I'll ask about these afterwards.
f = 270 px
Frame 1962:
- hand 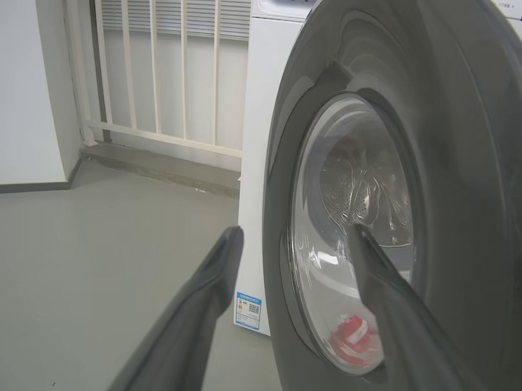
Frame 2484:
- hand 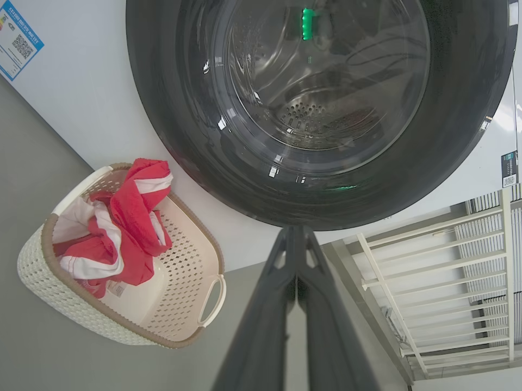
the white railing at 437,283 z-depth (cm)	172
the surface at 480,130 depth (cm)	33
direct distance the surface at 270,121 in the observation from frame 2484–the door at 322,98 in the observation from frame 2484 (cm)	10
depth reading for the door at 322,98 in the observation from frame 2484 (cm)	42
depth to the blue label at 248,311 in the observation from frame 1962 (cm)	67
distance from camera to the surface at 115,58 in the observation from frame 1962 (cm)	158
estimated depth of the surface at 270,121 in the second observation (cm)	46
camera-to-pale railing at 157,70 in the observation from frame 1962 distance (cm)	149
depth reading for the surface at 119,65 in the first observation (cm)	158
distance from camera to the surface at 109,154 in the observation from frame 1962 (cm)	176
